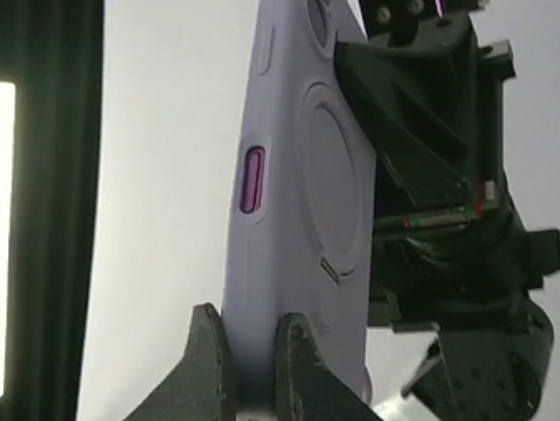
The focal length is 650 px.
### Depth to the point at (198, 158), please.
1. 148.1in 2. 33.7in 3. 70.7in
2.

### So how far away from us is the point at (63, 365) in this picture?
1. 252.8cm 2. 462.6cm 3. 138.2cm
1.

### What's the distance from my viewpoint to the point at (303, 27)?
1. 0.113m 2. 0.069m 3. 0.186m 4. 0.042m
3.

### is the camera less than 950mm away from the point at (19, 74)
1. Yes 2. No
2.

